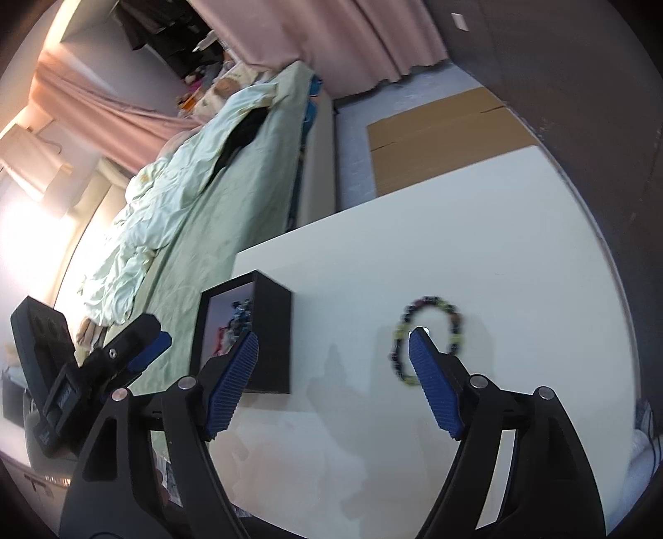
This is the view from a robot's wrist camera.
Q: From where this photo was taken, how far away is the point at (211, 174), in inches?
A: Approx. 26.5 in.
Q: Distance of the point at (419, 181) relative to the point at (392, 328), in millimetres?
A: Approx. 783 mm.
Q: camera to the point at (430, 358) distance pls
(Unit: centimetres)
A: Approx. 9.0 cm.
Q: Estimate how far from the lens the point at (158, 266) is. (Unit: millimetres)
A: Approx. 623 mm.
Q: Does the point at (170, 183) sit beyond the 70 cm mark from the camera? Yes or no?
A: Yes.
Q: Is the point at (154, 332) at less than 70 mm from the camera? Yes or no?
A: No.
